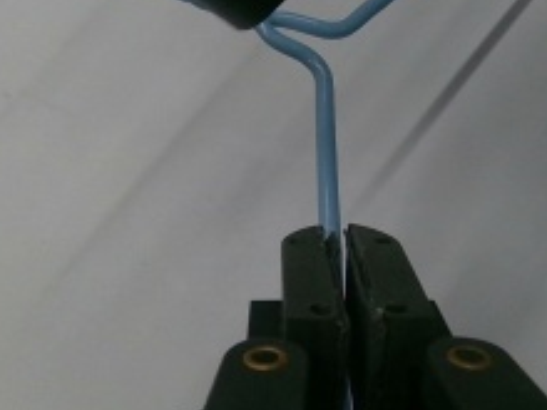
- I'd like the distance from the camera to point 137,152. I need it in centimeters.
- 20.7 centimeters
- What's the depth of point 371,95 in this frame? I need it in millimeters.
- 188 millimeters
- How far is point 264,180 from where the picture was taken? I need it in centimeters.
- 18.6 centimeters
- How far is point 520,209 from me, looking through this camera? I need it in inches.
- 6.2 inches
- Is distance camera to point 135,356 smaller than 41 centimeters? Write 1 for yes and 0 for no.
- 1
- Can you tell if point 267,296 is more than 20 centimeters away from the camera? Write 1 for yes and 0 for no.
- 0
